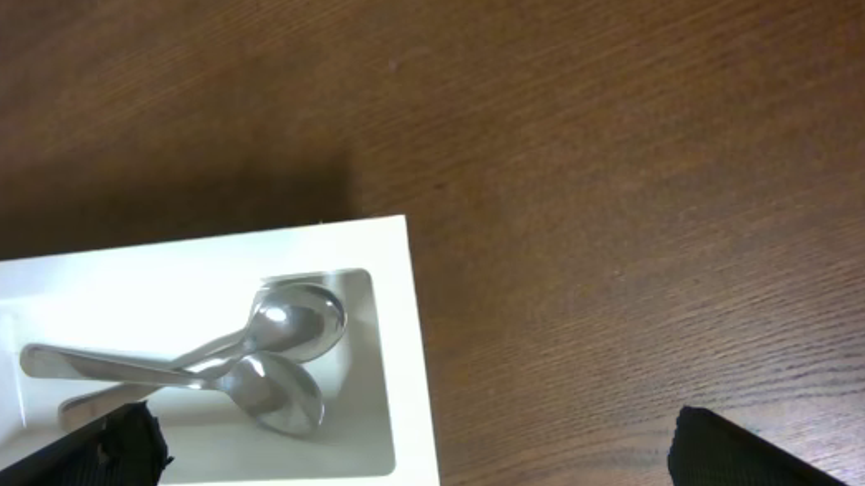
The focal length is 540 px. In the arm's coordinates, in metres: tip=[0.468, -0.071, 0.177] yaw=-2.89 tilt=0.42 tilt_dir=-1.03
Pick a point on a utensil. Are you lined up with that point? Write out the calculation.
Utensil: at (300, 319)
Going straight down, the gripper lands at: (458, 294)
Gap right in the image ≈ -0.081 m
Gap up in the image ≈ -0.013 m
Image right, in the arm's axes = (cos(yaw), sin(yaw)) = (cos(-2.89), sin(-2.89)) = (-0.969, -0.249)
Image up, in the arm's axes = (-sin(yaw), cos(yaw)) = (0.249, -0.969)
Move = gap right × image right + gap up × image up = -0.081 × (-0.969, -0.249) + (-0.013) × (0.249, -0.969) = (0.075, 0.033) m
New position = tip + move = (0.468, -0.071) + (0.075, 0.033) = (0.543, -0.038) m
Length of the move = √(0.075² + 0.033²) = 0.082 m
Lined up (within 0.02 m)? 0.082 ≥ 0.02, so no
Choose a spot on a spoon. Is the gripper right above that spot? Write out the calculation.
Spoon: at (267, 384)
Going straight down, the gripper lands at: (458, 294)
Gap right in the image ≈ -0.100 m
Gap up in the image ≈ -0.049 m
Image right, in the arm's axes = (cos(yaw), sin(yaw)) = (cos(-2.89), sin(-2.89)) = (-0.969, -0.249)
Image up, in the arm's axes = (-sin(yaw), cos(yaw)) = (0.249, -0.969)
Move = gap right × image right + gap up × image up = -0.100 × (-0.969, -0.249) + (-0.049) × (0.249, -0.969) = (0.085, 0.072) m
New position = tip + move = (0.468, -0.071) + (0.085, 0.072) = (0.553, 0.001) m
Length of the move = √(0.085² + 0.072²) = 0.111 m
Lined up (within 0.02 m)? 0.111 ≥ 0.02, so no
